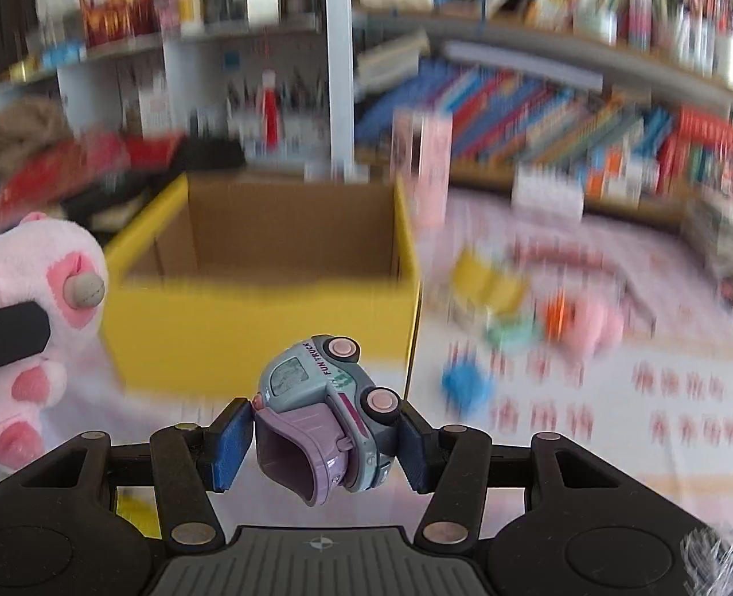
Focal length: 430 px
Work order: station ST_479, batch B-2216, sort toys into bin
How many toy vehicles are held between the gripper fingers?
There is one toy vehicle between the fingers.

Let me know how far beyond the yellow box located at (x=265, y=316) the table located at (x=648, y=425) sits along the viewing direction. Tell me briefly.
Close to 42 millimeters.

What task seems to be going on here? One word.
Tidying

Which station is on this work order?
The work order is for station ST_479.

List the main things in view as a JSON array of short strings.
["toy truck", "black gripper", "open box", "pink plush toy", "table", "books", "shelves"]

